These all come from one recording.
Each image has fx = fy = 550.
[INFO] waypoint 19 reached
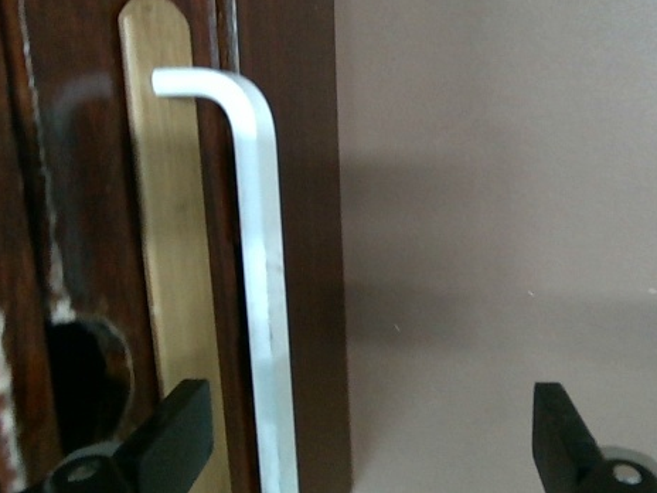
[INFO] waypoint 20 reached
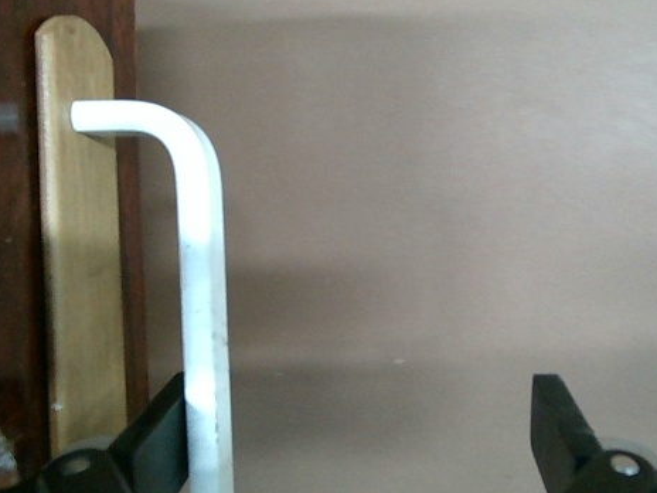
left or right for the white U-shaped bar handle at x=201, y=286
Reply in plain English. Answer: Relative to the gripper, the white U-shaped bar handle at x=201, y=286 is on the left.
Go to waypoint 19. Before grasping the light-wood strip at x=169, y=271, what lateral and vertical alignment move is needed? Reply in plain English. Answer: The alignment correction needed for the light-wood strip at x=169, y=271 in the gripper's frame is 2.3 in left and 1.7 in up.
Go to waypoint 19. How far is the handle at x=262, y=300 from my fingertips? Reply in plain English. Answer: The gap between the jaw tips and the handle at x=262, y=300 is about 1.9 in.
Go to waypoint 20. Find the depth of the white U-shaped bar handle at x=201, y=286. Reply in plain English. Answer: The distance from the camera to the white U-shaped bar handle at x=201, y=286 comes out to 5.1 in.
